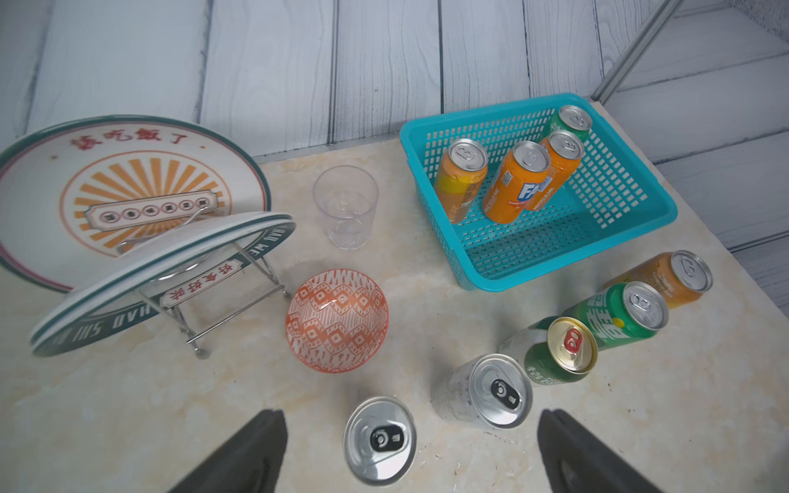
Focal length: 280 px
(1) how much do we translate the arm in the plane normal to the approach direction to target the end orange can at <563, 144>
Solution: right 22.5 centimeters / up 4.9 centimeters
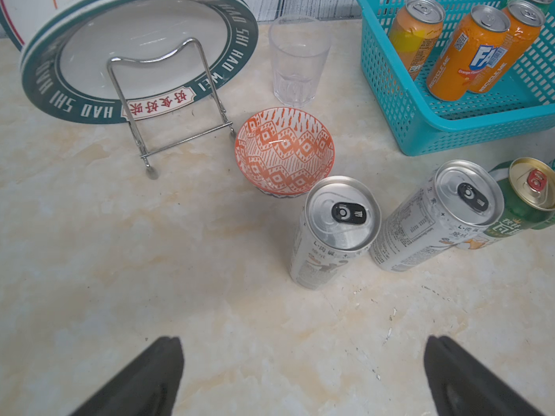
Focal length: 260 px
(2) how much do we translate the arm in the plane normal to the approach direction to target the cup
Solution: left 0.6 centimeters / up 7.0 centimeters
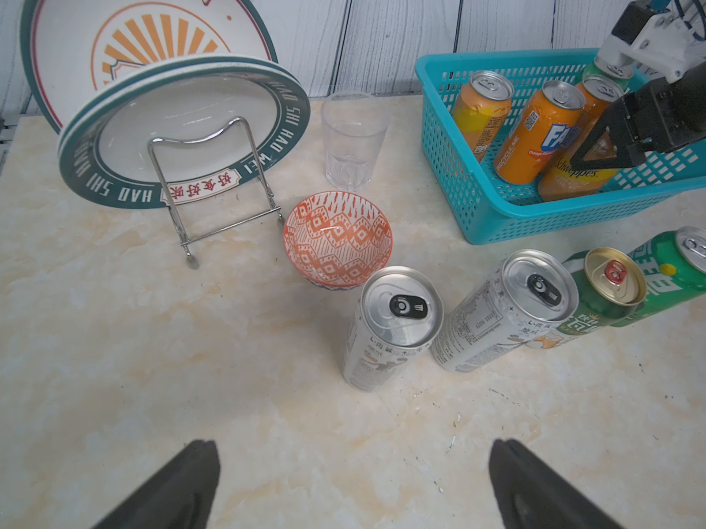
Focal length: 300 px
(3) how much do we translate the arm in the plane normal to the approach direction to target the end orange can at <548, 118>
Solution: right 24.2 centimeters / up 9.0 centimeters
